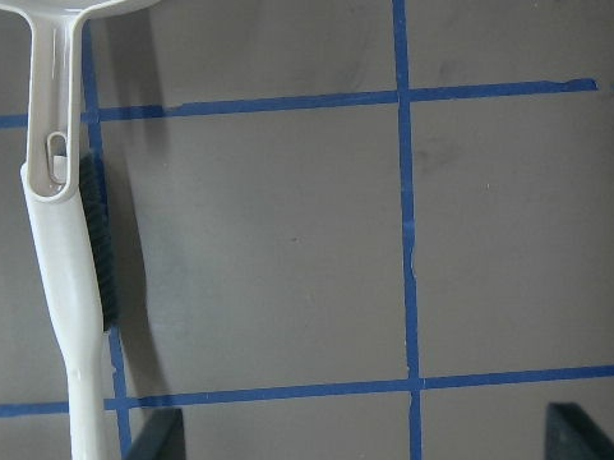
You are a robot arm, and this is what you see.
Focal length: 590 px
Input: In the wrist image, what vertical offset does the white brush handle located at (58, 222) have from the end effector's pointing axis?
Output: up: 2.1 centimeters
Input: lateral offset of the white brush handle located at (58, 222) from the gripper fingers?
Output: left: 19.8 centimeters
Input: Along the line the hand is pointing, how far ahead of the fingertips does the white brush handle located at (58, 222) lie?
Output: about 26.3 centimeters
